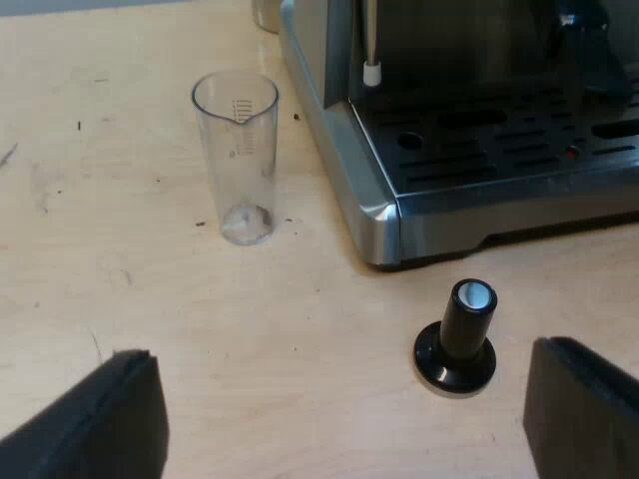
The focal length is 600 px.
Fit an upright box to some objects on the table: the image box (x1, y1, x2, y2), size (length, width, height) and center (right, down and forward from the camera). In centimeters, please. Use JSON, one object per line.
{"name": "black coffee tamper", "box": [414, 278, 497, 394], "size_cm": [4.7, 3.7, 6.8], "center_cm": [8.1, 5.7, 34.4]}

